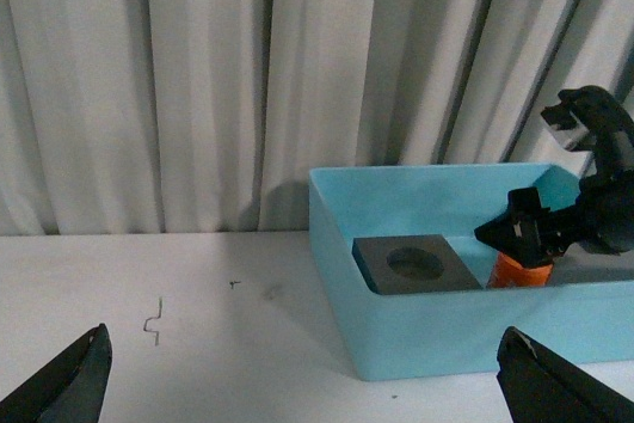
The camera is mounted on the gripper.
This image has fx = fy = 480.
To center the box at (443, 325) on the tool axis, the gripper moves 5.6 inches right and 7.1 inches down.
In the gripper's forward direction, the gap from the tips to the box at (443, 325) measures 8.2 inches.
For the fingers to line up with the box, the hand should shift 5.6 inches right.
